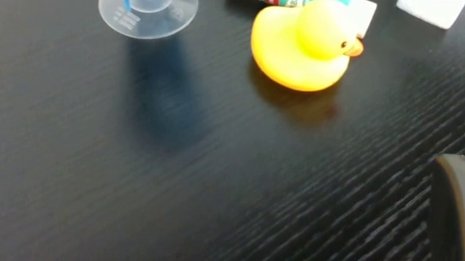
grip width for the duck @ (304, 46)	2 inches.
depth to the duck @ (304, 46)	10 inches.
